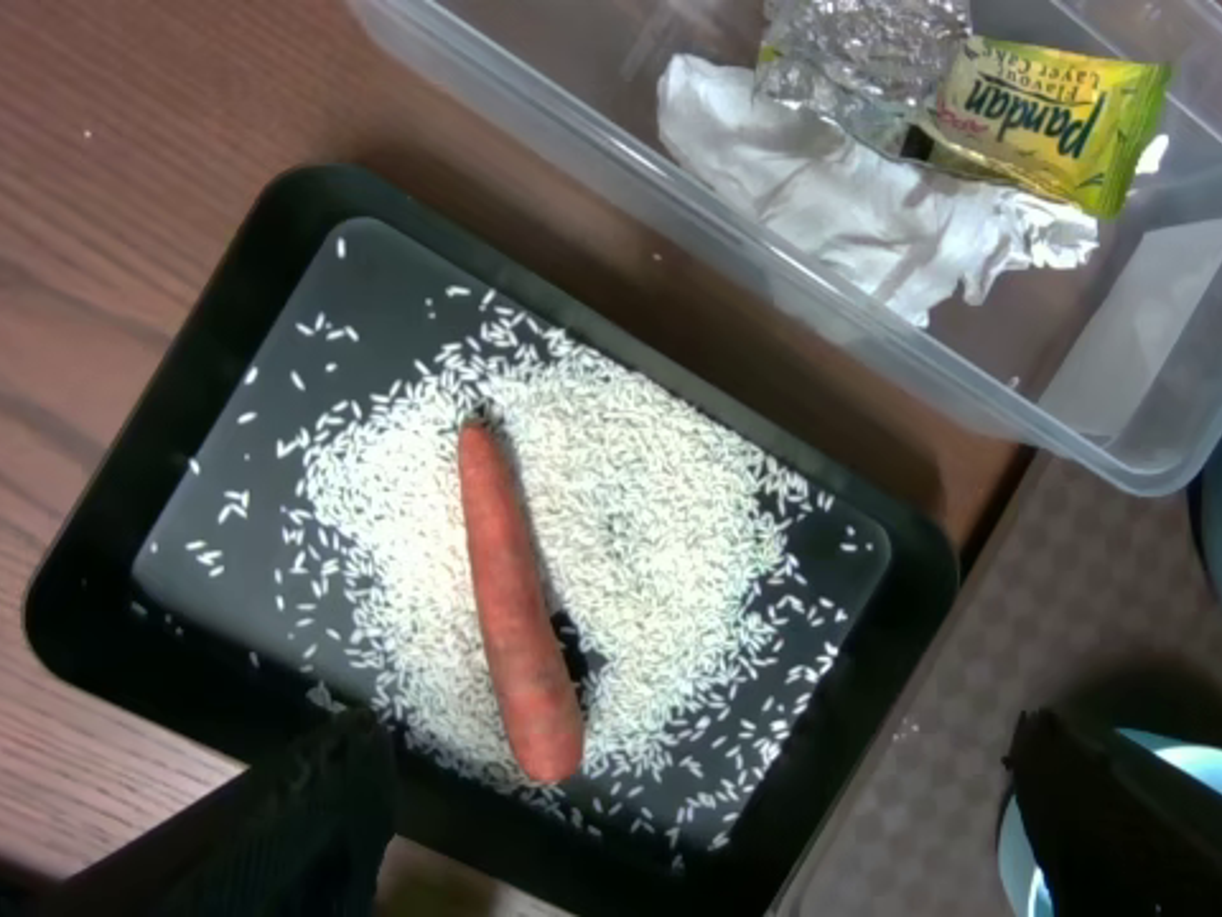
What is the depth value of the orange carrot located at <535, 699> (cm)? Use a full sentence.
The orange carrot located at <535, 699> is at a depth of 29.2 cm.
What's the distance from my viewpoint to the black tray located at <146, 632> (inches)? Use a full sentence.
Measured from the camera, the black tray located at <146, 632> is 11.5 in away.
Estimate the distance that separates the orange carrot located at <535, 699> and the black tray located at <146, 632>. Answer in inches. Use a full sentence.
The distance from the orange carrot located at <535, 699> to the black tray located at <146, 632> is 5.6 in.
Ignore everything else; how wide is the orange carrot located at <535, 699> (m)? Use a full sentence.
The true width of the orange carrot located at <535, 699> is 0.022 m.
